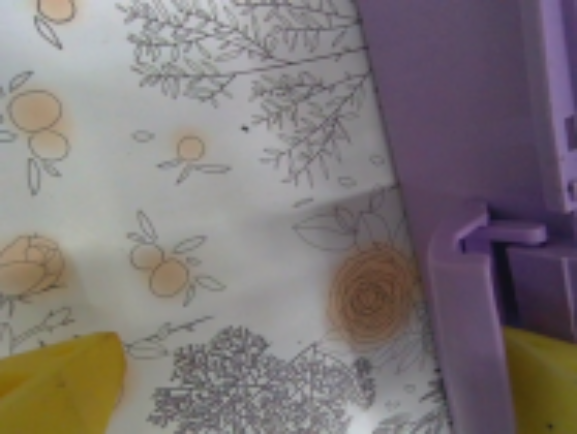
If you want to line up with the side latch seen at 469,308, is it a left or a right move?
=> From what I can see, right.
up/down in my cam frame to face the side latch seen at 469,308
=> Up in the wrist-cam view.
